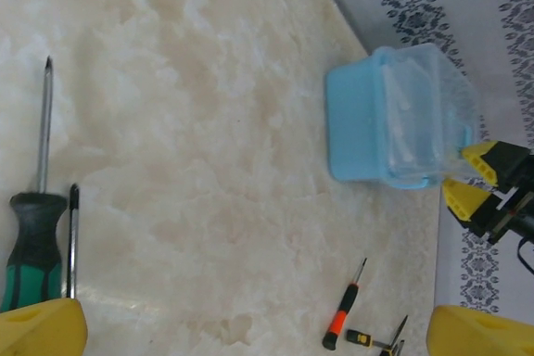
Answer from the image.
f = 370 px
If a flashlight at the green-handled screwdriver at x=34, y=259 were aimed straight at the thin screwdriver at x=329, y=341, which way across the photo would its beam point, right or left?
right
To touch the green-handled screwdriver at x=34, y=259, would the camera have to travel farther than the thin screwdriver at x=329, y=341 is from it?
no
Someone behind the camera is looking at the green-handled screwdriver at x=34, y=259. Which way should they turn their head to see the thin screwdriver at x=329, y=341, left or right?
right
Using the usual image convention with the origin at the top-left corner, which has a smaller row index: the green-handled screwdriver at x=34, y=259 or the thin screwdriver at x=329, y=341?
the green-handled screwdriver
